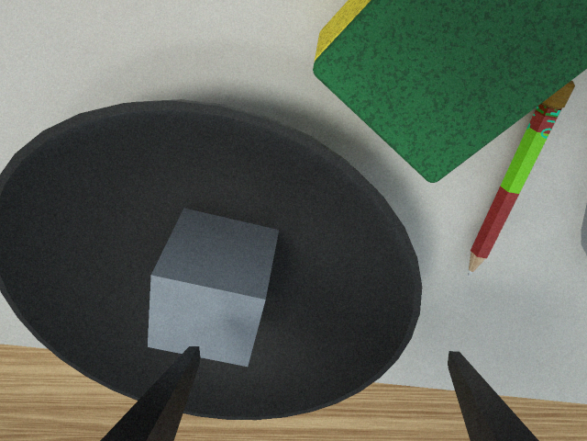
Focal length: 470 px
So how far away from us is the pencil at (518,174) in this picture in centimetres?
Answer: Approximately 18.5 cm
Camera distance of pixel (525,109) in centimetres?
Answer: Approximately 13.8 cm
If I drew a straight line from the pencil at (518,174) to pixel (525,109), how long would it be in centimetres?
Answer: Approximately 5.4 cm
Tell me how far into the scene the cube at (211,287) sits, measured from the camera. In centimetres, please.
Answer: Approximately 18.3 cm
